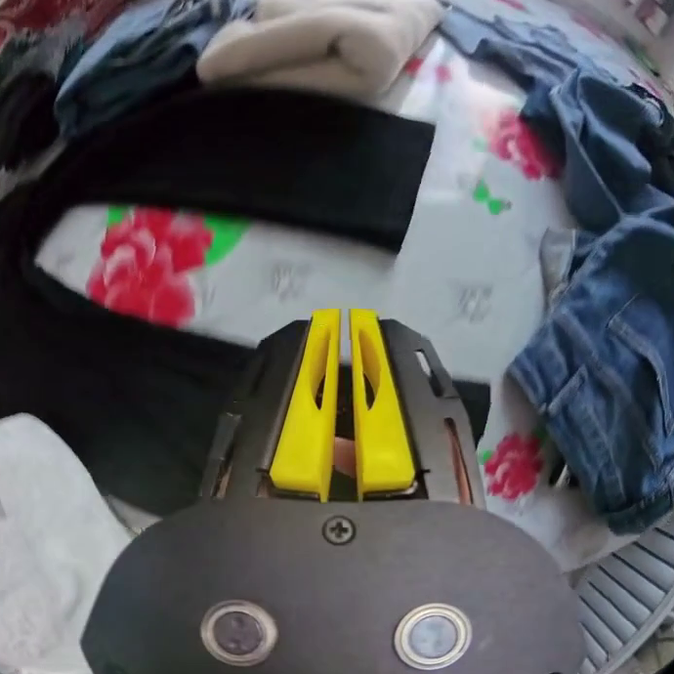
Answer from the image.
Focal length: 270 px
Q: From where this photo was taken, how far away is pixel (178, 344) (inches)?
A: roughly 10.2 inches
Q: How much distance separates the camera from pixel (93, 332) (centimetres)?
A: roughly 26.3 centimetres
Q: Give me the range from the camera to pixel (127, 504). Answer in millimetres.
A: roughly 253 millimetres
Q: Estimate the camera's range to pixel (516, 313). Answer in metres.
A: roughly 0.258 metres
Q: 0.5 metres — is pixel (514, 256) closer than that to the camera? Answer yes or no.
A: yes
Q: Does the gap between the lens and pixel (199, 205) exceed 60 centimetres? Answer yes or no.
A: no
